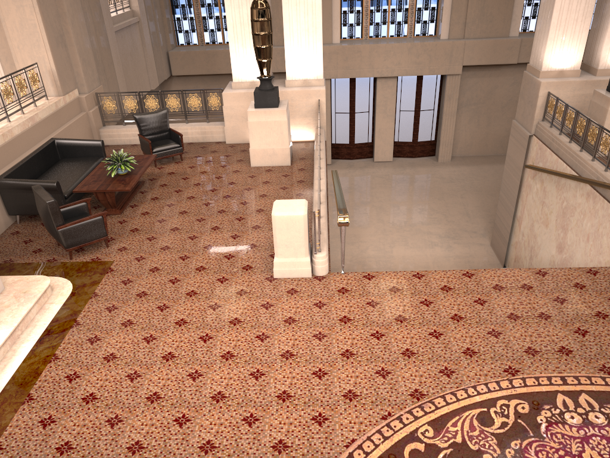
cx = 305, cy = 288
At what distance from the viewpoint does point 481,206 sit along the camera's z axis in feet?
47.4

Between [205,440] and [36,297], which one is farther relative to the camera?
[36,297]

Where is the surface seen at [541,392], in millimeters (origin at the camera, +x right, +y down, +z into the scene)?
(2001, 870, 4446)

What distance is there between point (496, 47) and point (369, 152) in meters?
4.85

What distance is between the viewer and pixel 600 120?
8.84 meters

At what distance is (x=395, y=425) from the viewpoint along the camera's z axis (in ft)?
13.8

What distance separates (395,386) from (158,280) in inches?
123

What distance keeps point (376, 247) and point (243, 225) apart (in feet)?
19.8

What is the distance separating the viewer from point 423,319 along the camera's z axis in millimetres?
5337

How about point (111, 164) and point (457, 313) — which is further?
point (111, 164)

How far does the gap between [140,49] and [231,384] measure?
12.3m

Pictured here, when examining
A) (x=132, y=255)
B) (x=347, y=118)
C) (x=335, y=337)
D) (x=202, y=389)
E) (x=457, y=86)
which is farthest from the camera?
(x=347, y=118)

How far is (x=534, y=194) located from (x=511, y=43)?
7.60m

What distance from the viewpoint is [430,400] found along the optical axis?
14.5 ft

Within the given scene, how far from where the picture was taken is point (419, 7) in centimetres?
1572

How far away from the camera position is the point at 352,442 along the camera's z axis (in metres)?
4.06

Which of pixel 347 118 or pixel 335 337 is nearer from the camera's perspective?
pixel 335 337

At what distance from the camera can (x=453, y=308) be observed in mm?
5478

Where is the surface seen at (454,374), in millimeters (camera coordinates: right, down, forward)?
(1328, 757, 4650)

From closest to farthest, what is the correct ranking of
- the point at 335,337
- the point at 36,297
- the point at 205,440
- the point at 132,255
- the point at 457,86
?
1. the point at 205,440
2. the point at 335,337
3. the point at 36,297
4. the point at 132,255
5. the point at 457,86

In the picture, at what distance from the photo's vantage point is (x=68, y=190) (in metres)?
7.55

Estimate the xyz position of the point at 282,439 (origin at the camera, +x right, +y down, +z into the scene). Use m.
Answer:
(-0.18, 1.18, 4.12)

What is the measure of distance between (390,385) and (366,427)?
1.74ft
